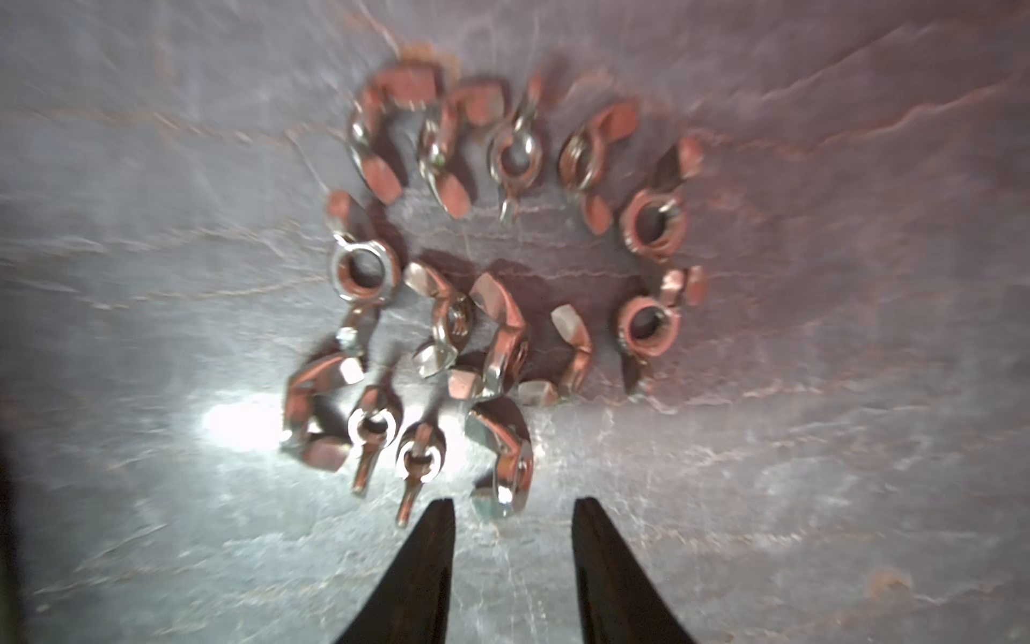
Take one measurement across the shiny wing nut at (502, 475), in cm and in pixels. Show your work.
Actual size ≈ 3.4 cm
Opposite edges: (498, 420), (505, 516)
Apparent size = sqrt((505 - 498)^2 + (516 - 420)^2) = 96 px
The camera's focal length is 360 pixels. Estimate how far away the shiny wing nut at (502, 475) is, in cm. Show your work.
Depth = focal length * actual size / apparent size = 360 * 3.4 / 96 = 12.8 cm
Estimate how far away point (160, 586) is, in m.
0.130
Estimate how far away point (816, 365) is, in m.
0.126
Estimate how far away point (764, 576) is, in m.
0.147
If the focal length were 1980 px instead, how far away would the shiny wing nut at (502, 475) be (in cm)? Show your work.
Depth = focal length * actual size / apparent size = 1980 * 3.4 / 96 = 70.1 cm
